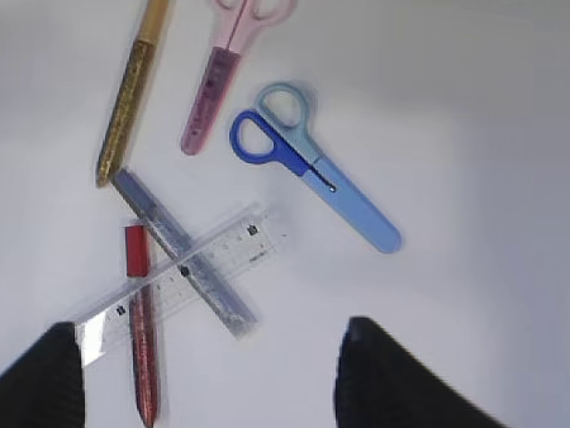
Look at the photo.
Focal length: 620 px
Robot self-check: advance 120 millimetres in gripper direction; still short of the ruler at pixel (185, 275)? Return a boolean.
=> True
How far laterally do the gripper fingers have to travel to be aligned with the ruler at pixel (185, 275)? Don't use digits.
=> Nine millimetres left.
